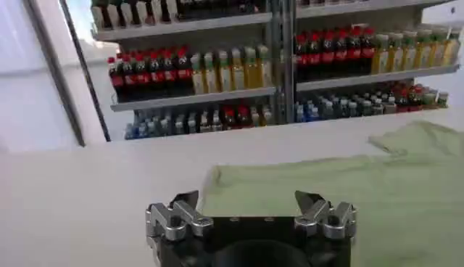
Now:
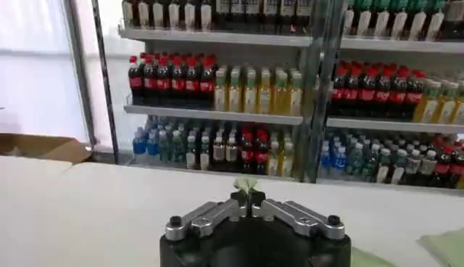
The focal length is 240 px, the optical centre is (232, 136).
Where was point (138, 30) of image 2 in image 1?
[111, 31]
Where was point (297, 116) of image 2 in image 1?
[270, 87]
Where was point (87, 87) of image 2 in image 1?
[69, 97]
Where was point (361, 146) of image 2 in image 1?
[331, 103]
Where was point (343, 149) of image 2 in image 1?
[316, 109]
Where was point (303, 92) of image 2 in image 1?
[272, 64]
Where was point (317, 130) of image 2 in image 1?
[290, 96]
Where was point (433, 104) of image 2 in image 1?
[385, 55]
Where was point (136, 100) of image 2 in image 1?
[121, 98]
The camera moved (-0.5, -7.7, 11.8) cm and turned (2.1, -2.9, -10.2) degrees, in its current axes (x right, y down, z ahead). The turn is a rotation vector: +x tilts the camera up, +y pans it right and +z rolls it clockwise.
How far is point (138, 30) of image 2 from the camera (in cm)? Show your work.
Match in image 1: (111, 31)
Lens distortion: small
With the camera's turn undone = (111, 31) rotated by (-2.1, 2.9, 10.2) degrees = (146, 26)
Parallax in x = 146 - 138 = 8 px, too small to triangulate
Estimated depth ≈ 109.2 cm
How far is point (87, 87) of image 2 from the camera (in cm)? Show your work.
Match in image 1: (69, 97)
Lens distortion: small
With the camera's turn undone = (69, 97) rotated by (-2.1, 2.9, 10.2) degrees = (95, 81)
Parallax in x = 95 - 87 = 8 px, too small to triangulate
Estimated depth ≈ 184.2 cm
